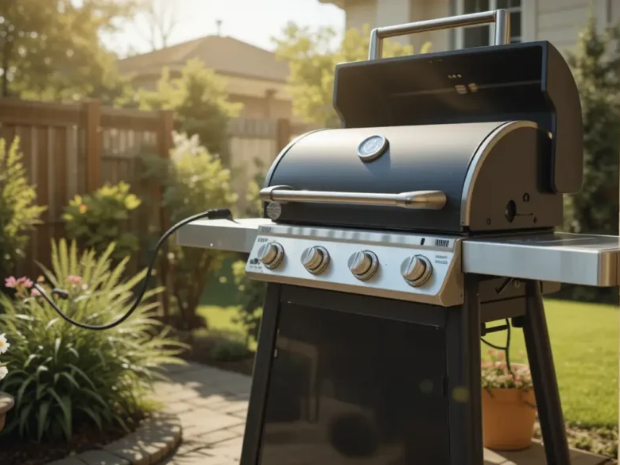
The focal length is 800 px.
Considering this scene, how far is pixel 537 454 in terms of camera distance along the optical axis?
3199 mm

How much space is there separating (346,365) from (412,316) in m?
0.28

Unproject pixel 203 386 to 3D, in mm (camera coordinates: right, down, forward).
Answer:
(-588, 856, 4489)

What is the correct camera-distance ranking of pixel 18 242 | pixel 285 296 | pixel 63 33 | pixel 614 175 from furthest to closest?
1. pixel 63 33
2. pixel 614 175
3. pixel 18 242
4. pixel 285 296

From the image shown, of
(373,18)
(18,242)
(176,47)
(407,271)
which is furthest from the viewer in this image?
(176,47)

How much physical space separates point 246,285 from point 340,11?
5.91 m

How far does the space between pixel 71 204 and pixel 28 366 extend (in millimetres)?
2175

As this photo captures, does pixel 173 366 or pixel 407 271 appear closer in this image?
pixel 407 271

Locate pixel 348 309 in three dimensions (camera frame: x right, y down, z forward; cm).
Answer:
(11, 21, 220)

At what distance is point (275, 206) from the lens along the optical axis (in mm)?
2400

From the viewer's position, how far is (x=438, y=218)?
6.47ft

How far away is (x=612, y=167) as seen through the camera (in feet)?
25.2

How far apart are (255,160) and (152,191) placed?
83cm

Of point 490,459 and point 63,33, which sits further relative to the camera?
point 63,33

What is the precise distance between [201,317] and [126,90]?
1128 centimetres

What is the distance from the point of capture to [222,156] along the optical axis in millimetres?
10219

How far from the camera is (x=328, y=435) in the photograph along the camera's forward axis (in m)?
2.28

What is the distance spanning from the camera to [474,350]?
6.35ft

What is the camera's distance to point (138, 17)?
61.7ft

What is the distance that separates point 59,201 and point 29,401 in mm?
2531

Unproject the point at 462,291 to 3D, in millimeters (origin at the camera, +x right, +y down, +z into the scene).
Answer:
(366, 141, 1921)

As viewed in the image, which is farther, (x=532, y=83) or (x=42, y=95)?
(x=42, y=95)

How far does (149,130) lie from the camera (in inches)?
243
